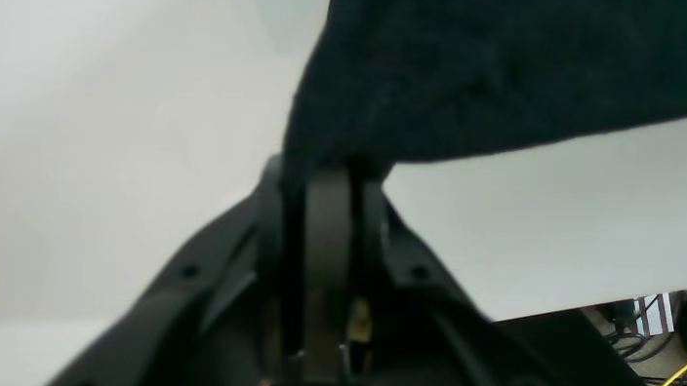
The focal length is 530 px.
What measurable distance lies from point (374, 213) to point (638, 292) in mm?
184

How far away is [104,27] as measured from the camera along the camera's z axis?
0.750ft

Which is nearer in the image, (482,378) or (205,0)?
(482,378)

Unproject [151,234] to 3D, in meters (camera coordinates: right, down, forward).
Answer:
(-0.091, 0.020, 0.247)

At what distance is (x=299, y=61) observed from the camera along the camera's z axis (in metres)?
0.22

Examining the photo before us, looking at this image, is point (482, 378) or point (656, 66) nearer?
point (482, 378)

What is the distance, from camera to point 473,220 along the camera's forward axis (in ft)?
0.76

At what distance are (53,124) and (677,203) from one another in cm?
27.3

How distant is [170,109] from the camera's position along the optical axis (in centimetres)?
23.3

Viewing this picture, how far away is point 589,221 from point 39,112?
0.25m

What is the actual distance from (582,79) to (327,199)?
5.49 inches

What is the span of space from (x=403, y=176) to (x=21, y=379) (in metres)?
0.23

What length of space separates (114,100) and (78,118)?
2.0 cm

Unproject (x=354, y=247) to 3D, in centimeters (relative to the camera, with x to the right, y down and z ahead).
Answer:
(0.2, 1.0, 9.4)

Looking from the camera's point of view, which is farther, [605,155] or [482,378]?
[605,155]

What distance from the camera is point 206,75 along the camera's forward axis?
229 mm

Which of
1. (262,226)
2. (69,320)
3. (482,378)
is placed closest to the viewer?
(482,378)

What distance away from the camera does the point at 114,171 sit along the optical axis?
242mm

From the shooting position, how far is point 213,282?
0.08 meters

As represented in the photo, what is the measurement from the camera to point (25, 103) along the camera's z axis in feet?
0.79

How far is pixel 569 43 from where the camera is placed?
19.1 cm

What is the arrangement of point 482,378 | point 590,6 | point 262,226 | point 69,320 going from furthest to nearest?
point 69,320
point 590,6
point 262,226
point 482,378

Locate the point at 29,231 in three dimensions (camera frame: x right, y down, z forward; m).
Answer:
(-0.156, 0.019, 0.253)
